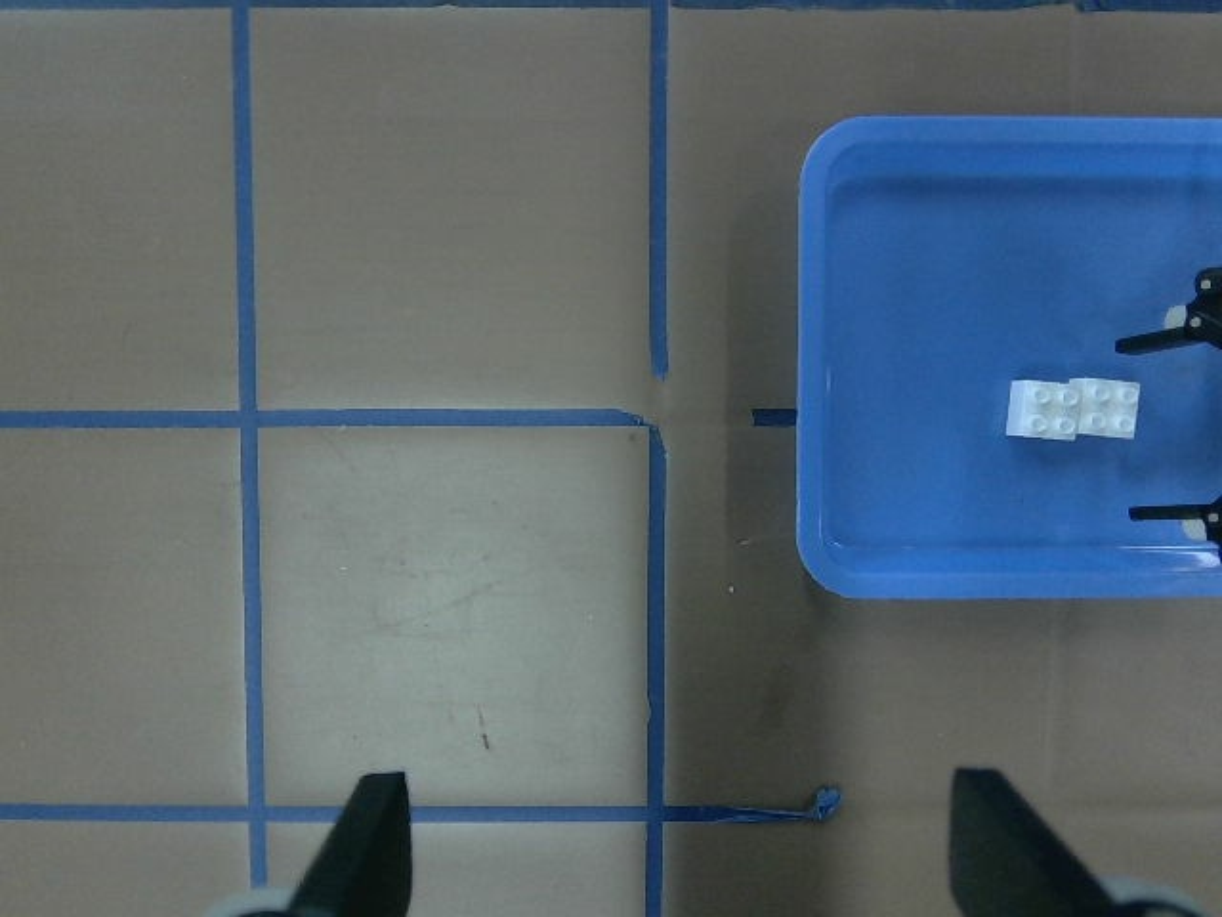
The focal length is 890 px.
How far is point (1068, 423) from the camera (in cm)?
50.0
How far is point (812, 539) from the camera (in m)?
0.493
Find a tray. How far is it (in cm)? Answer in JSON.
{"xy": [917, 266], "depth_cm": 51.4}
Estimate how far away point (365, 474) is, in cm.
52.0
